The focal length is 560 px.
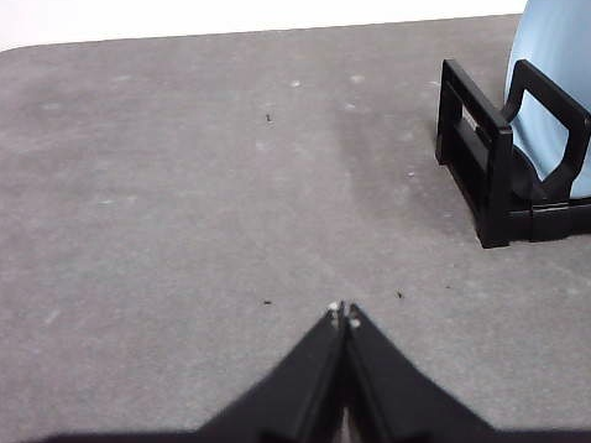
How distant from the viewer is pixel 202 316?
0.304 meters

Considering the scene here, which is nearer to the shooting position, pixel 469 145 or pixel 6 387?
pixel 6 387

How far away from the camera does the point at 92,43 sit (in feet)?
2.371

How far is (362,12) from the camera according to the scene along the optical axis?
0.731 m

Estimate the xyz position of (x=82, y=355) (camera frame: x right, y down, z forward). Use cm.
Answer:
(-10.4, 6.6, 28.9)

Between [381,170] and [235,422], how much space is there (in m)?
0.349

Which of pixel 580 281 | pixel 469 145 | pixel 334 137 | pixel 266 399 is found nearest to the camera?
pixel 266 399

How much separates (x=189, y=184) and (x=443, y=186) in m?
0.184

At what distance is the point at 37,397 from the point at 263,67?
43.6cm

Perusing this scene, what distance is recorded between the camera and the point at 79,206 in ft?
1.330

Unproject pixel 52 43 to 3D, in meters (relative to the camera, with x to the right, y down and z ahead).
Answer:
(-0.303, -0.224, 0.734)

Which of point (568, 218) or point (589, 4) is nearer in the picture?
point (568, 218)

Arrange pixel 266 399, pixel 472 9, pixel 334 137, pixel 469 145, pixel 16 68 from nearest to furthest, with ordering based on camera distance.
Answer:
pixel 266 399 → pixel 469 145 → pixel 334 137 → pixel 16 68 → pixel 472 9

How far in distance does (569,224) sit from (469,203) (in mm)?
66

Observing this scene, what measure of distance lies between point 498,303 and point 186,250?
0.612 ft

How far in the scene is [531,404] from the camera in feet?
0.784

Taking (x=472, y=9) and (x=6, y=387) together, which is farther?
(x=472, y=9)

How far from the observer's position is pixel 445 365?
10.26 inches

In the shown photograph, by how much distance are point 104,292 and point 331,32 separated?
497 mm

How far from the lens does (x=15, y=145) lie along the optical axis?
0.495 m

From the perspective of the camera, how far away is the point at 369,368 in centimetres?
9.7

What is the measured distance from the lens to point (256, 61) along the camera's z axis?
635mm

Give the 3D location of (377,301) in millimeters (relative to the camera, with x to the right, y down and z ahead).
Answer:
(44, 43, 301)
